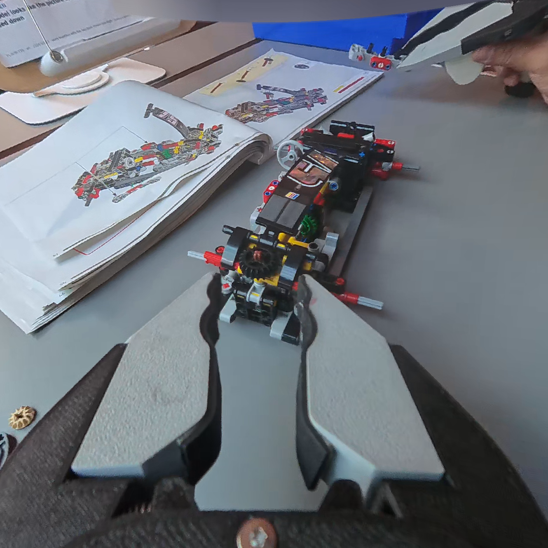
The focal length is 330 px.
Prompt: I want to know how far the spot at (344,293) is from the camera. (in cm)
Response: Approx. 20.4 centimetres.

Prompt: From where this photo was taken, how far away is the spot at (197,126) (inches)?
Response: Approx. 14.1 inches.

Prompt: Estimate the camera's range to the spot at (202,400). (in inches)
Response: Approx. 2.9 inches.

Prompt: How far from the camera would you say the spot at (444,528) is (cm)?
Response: Approx. 5.2 centimetres.

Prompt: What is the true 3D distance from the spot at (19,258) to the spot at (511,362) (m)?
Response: Approx. 0.350 metres.

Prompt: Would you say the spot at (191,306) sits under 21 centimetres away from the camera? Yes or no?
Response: Yes.

